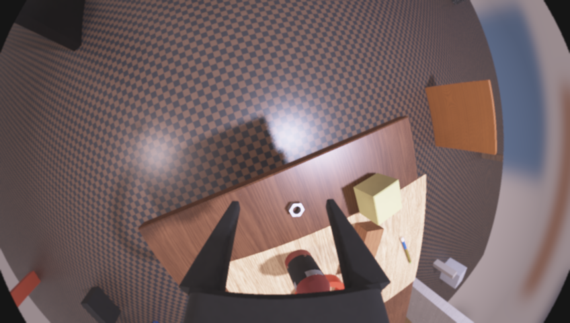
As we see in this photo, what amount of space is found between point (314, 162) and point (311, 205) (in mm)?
65

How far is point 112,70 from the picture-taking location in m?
0.60

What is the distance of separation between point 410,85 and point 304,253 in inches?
51.42

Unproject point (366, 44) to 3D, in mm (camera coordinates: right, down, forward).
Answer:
(487, -700, 908)

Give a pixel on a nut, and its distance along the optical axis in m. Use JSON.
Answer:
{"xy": [297, 212], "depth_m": 0.264}

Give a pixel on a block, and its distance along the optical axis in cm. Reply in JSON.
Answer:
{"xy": [378, 198], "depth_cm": 23.7}

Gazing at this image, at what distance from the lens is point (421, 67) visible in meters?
1.04

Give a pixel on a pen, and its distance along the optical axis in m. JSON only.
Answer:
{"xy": [405, 249], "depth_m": 0.347}

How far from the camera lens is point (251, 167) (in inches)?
33.82

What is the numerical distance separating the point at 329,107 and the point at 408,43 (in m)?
0.90

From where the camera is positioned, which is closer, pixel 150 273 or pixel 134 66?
pixel 134 66

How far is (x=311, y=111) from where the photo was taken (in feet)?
2.91

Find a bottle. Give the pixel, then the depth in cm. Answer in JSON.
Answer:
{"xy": [306, 272], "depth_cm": 22.4}

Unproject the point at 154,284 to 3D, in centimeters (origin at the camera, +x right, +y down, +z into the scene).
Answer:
(-81.8, 77.1, 80.6)

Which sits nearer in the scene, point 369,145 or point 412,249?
point 369,145

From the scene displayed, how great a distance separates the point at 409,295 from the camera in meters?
0.43

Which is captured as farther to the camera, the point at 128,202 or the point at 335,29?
the point at 335,29

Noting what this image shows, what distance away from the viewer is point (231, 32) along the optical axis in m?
0.73

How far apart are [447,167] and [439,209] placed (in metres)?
0.41

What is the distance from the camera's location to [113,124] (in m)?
0.65

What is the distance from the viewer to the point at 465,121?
32.80 inches
